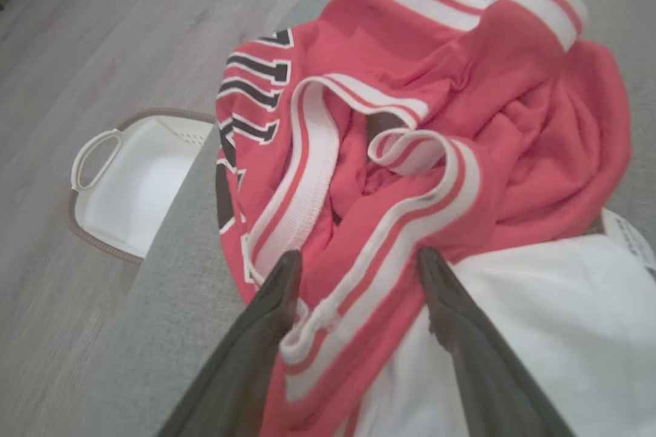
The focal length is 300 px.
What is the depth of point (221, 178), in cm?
15.0
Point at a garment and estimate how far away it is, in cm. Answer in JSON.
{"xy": [492, 173], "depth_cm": 9.3}
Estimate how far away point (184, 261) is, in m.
0.160
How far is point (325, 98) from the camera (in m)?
0.136
